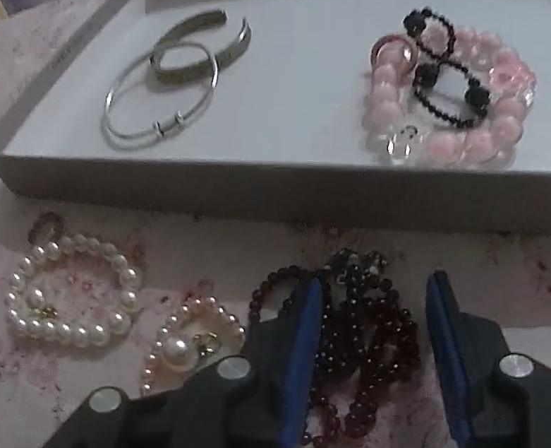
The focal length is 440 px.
the grey tray at x=348, y=201 distance to camera (centimetres)	14
measured depth of the point at x=463, y=157 (centimetres)	14
depth of the point at x=351, y=219 (centimetres)	15
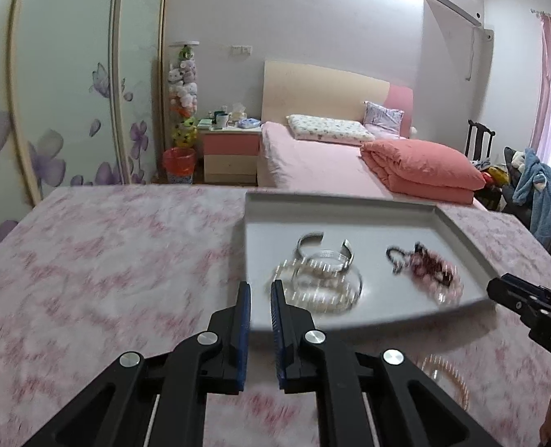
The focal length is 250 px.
the nightstand at x=230, y=152 distance to camera (centimetres)	192
measured depth of the point at x=378, y=195 (centimetres)	119
depth of the pink bed at x=323, y=164 (centimetres)	142
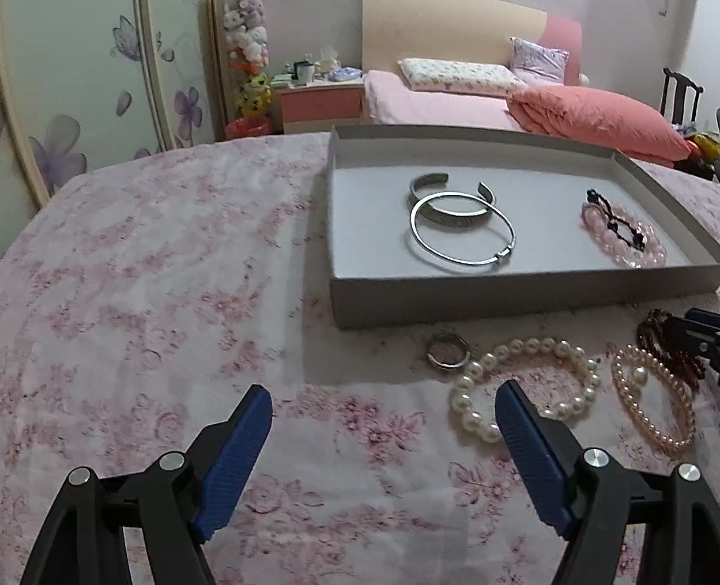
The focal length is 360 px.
the pink floral cloth at x=126, y=295 distance to camera (centimetres)	20
measured depth of the nightstand at x=322, y=99 (centimetres)	171
depth of the point at x=646, y=402 (centimetres)	14
